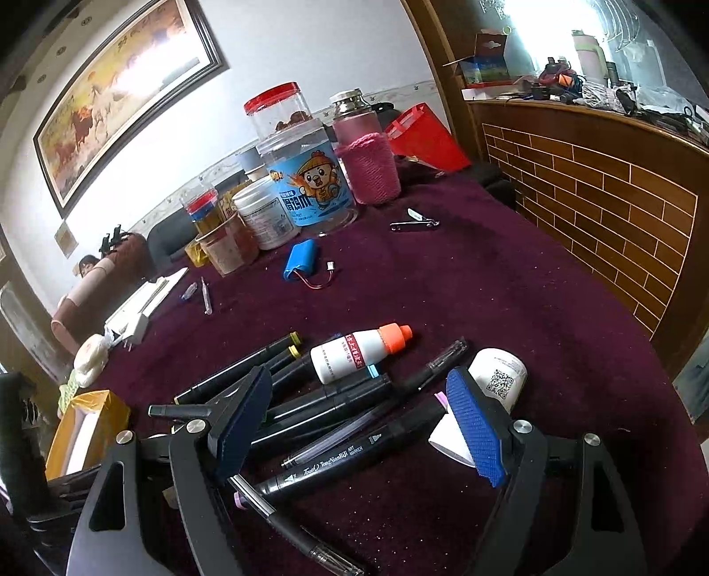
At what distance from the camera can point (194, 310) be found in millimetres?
373

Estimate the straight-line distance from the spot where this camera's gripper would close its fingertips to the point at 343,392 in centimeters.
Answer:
4.0

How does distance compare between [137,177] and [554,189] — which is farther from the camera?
[137,177]

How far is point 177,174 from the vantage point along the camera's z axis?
136.3cm

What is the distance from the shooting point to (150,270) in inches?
57.12

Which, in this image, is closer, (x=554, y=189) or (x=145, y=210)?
(x=554, y=189)

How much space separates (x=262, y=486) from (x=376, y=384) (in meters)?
0.096

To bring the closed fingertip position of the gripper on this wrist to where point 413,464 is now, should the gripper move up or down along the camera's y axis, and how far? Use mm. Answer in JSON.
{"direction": "down", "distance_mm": 53}

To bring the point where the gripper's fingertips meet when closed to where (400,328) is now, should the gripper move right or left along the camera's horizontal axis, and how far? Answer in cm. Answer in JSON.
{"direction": "right", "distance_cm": 3.0}

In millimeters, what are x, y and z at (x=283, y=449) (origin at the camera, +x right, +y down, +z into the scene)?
(-48, 99, 156)

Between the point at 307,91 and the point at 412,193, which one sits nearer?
the point at 412,193

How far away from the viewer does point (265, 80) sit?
113.7 cm

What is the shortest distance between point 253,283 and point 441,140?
3.014ft

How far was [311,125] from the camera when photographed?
0.990 feet

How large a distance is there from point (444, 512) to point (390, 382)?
84 mm

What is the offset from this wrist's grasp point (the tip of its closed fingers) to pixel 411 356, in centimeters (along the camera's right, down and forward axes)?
(3.7, 0.3, 5.4)

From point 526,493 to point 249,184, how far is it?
51.2 centimetres

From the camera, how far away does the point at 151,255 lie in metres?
1.389

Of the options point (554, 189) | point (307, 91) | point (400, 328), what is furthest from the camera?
point (307, 91)

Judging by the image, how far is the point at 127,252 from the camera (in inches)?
51.62

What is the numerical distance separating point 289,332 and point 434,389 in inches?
5.82

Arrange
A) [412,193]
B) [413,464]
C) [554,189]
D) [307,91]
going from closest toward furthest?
[413,464] → [412,193] → [554,189] → [307,91]

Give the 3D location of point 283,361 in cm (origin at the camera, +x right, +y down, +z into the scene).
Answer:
(-5.7, 4.9, 20.5)

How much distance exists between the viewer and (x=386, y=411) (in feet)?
0.504

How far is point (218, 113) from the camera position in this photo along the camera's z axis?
120.1cm

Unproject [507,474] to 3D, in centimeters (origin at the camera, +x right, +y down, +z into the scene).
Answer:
(4.1, 4.7, 5.4)

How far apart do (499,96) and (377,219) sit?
90.1 centimetres
